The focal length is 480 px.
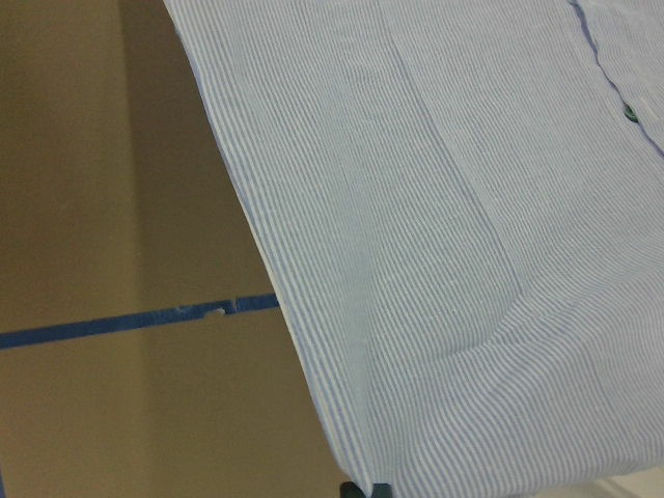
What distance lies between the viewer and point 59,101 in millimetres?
282

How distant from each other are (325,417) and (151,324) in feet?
0.579

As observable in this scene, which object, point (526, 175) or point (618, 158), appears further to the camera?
point (618, 158)

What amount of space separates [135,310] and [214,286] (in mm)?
51

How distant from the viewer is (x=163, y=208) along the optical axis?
302mm

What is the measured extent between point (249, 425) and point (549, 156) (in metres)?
0.263

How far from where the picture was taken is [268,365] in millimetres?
330

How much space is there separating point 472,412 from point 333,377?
7.1 cm

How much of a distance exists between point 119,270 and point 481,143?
0.233 meters

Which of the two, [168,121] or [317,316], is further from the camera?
[168,121]

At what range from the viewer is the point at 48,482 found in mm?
305

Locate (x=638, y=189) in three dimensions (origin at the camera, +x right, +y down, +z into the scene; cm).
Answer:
(19.4, -4.0, 30.6)

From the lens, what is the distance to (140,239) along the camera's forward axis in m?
0.301

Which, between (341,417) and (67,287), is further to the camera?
(67,287)

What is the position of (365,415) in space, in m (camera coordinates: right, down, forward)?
(0.012, 0.060, 0.177)

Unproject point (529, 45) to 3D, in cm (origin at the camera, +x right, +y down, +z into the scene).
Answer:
(13.0, -13.7, 31.8)

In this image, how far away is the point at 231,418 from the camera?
1.078 feet

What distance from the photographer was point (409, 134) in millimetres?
268

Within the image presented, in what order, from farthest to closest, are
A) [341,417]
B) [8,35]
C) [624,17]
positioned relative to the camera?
[624,17] > [8,35] > [341,417]

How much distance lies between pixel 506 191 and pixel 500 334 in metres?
0.085

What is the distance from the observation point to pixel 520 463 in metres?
0.198

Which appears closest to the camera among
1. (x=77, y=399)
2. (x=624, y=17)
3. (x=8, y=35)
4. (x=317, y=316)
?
(x=317, y=316)

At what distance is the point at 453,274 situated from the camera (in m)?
0.244
